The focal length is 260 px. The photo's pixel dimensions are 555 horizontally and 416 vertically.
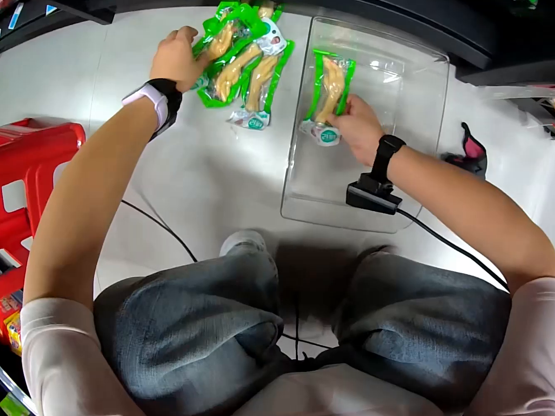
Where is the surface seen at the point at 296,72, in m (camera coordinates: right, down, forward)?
(0.034, -0.256, 0.437)

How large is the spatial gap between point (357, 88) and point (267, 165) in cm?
22.3

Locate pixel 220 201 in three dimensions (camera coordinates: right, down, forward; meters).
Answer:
(-0.111, -0.012, 0.493)

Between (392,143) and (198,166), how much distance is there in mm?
350

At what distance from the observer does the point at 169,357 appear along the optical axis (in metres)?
0.140

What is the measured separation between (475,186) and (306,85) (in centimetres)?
33.3

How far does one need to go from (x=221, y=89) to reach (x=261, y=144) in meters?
0.126

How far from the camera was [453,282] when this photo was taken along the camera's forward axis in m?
0.236

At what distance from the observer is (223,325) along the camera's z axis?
0.189 m

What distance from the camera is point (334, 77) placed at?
35.7cm

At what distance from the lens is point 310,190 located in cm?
46.3

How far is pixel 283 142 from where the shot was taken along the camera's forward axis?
17.88 inches

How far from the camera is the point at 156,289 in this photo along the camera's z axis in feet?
0.608

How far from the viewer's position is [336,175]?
1.499ft

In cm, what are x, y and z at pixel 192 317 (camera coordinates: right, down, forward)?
(-7.0, 9.0, 18.8)

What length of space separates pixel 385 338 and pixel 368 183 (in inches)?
7.20

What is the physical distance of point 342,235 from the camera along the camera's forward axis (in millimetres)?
484
